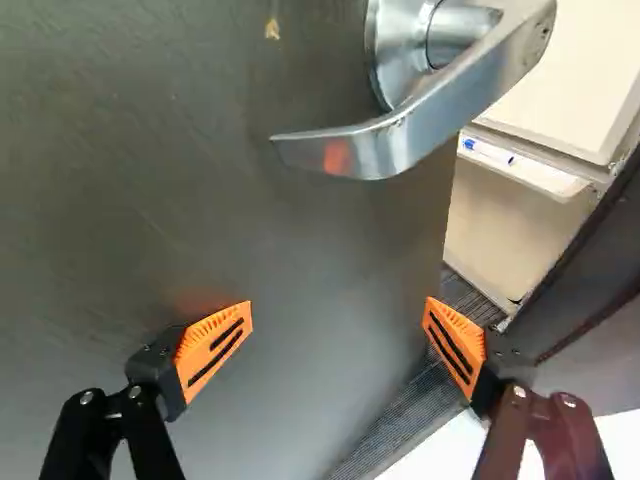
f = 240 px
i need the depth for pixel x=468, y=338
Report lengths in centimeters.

13.2

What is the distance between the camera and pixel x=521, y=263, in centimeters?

79.2

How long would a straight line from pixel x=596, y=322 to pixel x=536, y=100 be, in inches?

16.9

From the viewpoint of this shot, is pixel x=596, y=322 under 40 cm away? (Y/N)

Y.

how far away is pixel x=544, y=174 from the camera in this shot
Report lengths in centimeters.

45.7

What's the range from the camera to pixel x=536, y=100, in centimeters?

43.3

